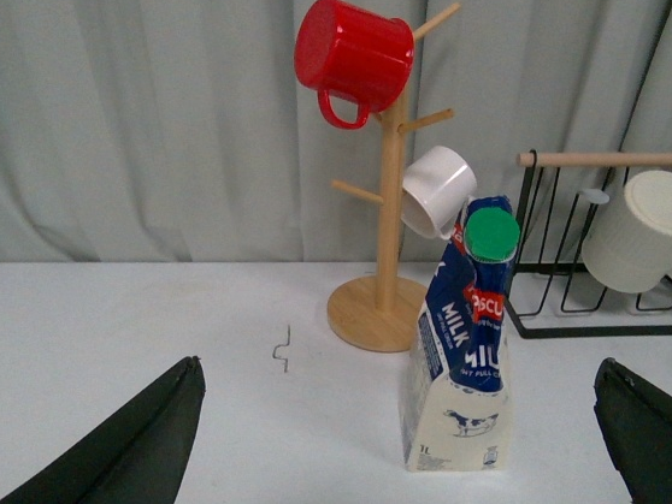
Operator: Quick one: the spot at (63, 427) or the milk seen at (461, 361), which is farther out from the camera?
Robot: the spot at (63, 427)
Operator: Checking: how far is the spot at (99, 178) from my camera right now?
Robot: 54.3 centimetres
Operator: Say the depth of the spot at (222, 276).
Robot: 59.9 centimetres
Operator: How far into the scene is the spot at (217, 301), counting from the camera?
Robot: 55.5 centimetres
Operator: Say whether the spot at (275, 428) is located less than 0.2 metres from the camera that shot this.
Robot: no
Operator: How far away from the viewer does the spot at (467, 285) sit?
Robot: 33.2 centimetres
